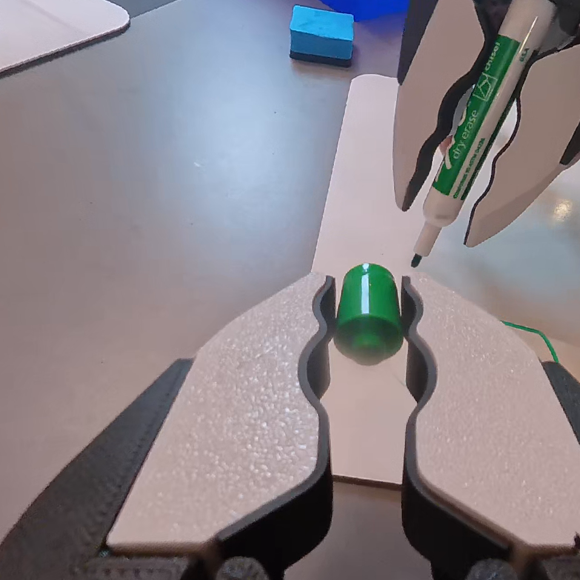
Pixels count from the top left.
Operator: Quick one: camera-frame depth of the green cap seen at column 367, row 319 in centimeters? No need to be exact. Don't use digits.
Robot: twelve centimetres
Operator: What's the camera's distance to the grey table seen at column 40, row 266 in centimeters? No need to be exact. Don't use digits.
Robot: twenty-five centimetres
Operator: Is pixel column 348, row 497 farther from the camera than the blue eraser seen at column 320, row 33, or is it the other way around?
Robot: the blue eraser seen at column 320, row 33
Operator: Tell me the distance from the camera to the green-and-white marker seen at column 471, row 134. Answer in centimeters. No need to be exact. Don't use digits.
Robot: twenty centimetres
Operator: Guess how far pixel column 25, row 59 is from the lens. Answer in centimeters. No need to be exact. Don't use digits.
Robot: thirty-six centimetres
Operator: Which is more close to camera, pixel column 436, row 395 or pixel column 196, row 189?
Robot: pixel column 436, row 395
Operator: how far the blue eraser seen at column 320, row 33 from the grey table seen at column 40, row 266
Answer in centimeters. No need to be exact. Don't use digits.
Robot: twenty-seven centimetres
